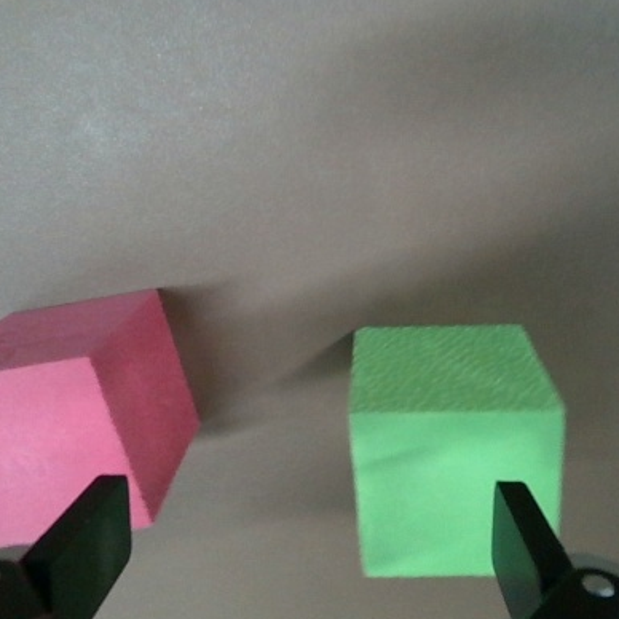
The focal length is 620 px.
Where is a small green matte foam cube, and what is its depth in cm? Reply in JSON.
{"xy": [458, 412], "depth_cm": 17.4}
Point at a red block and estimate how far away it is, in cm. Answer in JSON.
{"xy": [70, 393], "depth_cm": 17.5}
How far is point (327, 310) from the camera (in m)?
0.227
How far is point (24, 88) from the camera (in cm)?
20.5
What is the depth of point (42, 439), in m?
0.180
